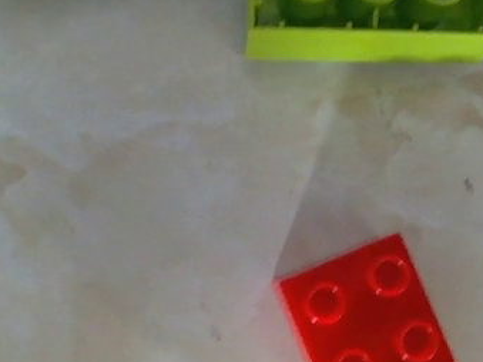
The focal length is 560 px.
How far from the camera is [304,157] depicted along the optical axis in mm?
152

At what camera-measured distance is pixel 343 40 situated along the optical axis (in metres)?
0.138

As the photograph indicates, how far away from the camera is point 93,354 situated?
0.466 ft

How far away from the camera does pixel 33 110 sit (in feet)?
0.493

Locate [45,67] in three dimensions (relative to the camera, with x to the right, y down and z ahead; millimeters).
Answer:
(-53, -31, 152)

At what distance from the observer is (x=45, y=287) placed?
0.144 meters

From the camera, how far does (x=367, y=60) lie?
15.2 cm

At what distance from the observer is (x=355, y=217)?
151 millimetres

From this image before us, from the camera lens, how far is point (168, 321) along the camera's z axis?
144 mm

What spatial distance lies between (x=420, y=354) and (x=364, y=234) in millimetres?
36

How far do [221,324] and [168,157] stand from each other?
0.046 m

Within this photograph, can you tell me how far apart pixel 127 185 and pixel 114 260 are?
2.0 cm

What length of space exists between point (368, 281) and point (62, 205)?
3.17 inches

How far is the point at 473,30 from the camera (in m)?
0.144

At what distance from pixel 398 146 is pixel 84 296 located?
9.3 cm

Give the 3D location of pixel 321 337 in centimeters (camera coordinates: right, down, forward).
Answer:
(1.8, 3.5, 12.6)

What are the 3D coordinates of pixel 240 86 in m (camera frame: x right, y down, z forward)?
(0.000, -0.026, 0.154)

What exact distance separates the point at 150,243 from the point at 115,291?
0.015m
